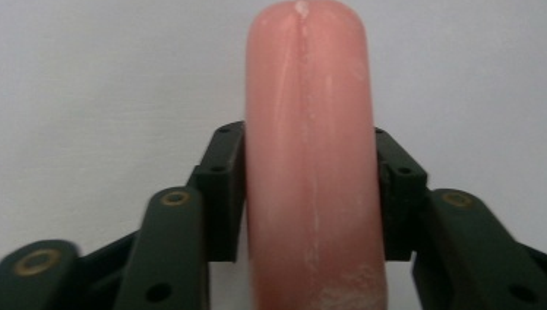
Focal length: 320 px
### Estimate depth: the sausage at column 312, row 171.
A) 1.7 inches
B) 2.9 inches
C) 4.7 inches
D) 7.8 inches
B) 2.9 inches

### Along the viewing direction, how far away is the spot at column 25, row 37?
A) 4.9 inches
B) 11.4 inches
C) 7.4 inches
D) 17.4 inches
A) 4.9 inches

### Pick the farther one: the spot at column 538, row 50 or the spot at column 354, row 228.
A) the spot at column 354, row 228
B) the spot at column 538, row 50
B) the spot at column 538, row 50

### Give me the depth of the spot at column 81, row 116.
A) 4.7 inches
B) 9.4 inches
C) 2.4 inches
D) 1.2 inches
A) 4.7 inches

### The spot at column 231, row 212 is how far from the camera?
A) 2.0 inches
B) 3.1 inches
B) 3.1 inches

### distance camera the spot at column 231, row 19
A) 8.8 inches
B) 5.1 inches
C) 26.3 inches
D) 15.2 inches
B) 5.1 inches

